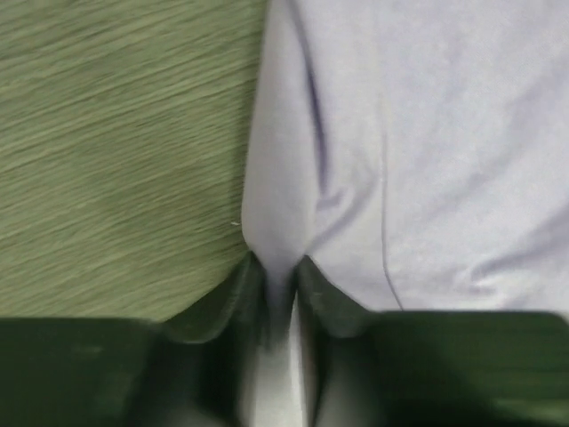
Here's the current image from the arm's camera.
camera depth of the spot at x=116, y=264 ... 5.8 inches
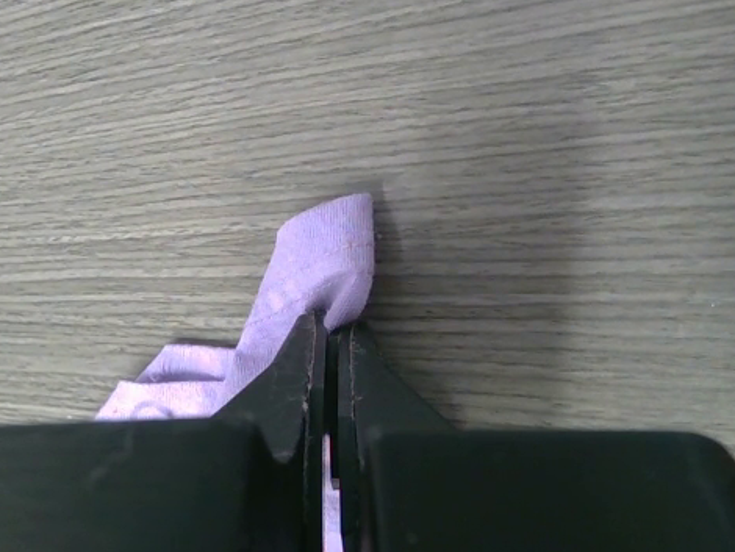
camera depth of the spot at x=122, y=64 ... 6.4 inches
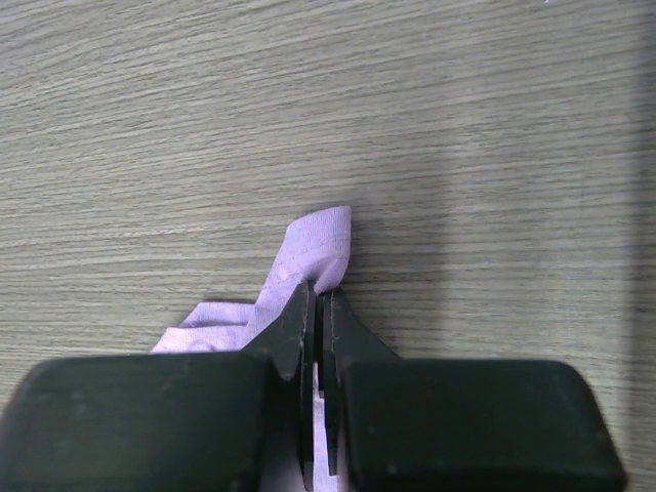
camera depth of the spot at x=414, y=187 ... 5.5 inches
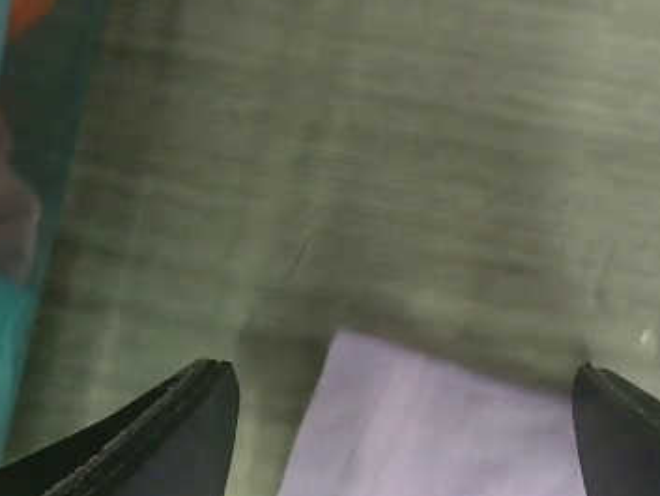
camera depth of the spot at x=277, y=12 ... 6.0 inches
